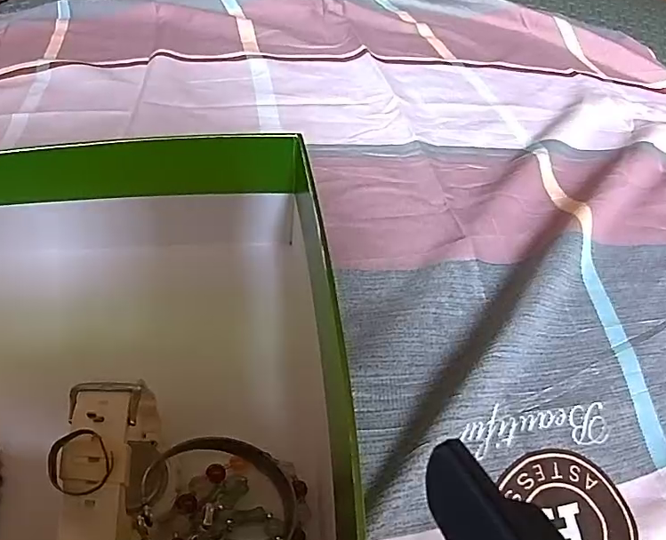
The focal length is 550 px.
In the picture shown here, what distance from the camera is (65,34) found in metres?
0.515

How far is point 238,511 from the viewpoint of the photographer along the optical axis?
0.199 m

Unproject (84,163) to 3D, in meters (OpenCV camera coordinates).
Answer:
(-0.120, -0.054, 0.245)

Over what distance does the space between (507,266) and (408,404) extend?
0.387ft

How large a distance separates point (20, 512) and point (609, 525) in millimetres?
261

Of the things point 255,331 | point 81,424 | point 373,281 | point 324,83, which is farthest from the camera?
point 324,83

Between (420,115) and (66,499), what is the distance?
38.2cm

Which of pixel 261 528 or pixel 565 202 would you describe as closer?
pixel 261 528

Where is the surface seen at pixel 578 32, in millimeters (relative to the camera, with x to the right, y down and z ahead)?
(327, -296, 602)

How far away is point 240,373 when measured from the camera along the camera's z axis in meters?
0.247

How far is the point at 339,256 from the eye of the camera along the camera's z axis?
30.8 centimetres

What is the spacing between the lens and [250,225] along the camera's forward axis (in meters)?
0.291

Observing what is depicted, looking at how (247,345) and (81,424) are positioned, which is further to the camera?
(247,345)

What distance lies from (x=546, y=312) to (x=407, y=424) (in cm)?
10.7

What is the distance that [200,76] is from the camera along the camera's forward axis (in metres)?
0.448

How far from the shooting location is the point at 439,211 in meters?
0.345

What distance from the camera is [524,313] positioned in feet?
0.909

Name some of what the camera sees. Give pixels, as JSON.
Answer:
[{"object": "beaded string", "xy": [228, 519]}]
